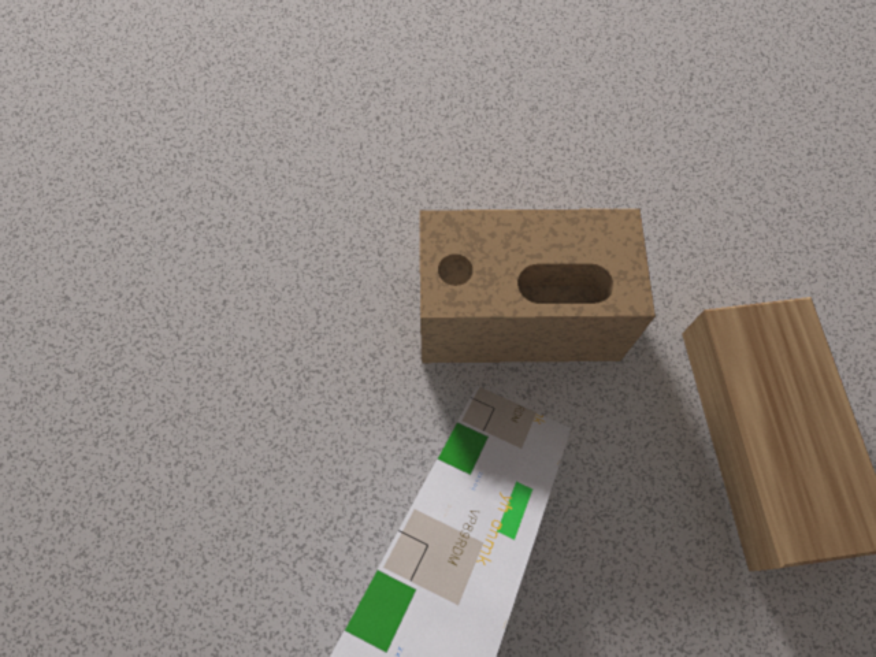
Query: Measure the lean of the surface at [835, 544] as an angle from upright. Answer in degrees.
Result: 90 degrees.
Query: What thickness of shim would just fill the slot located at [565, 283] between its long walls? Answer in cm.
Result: 2 cm.
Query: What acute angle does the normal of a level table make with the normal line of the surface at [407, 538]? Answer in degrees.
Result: 32 degrees.
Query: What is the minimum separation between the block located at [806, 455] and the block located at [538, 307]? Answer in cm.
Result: 4 cm.
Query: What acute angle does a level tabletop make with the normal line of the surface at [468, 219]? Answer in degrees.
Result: 90 degrees.
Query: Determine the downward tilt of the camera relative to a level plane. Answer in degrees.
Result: 68 degrees.
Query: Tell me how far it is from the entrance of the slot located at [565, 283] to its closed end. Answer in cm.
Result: 3 cm.
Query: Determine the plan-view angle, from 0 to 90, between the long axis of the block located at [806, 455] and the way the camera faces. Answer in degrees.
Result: 10 degrees.
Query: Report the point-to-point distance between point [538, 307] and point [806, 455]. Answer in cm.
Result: 15 cm.
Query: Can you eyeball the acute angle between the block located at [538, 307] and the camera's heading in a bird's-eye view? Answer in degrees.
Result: 87 degrees.
